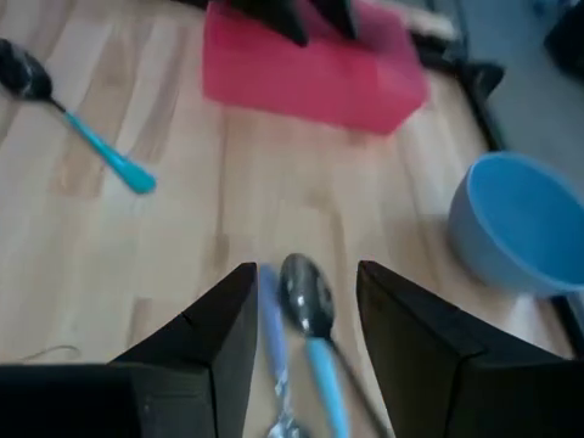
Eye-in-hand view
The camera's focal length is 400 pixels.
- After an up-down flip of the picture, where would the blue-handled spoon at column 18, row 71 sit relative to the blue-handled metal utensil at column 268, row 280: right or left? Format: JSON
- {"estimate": "left"}
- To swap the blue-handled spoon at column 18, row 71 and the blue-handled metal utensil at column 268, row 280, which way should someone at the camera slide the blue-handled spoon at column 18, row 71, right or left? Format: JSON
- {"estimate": "right"}
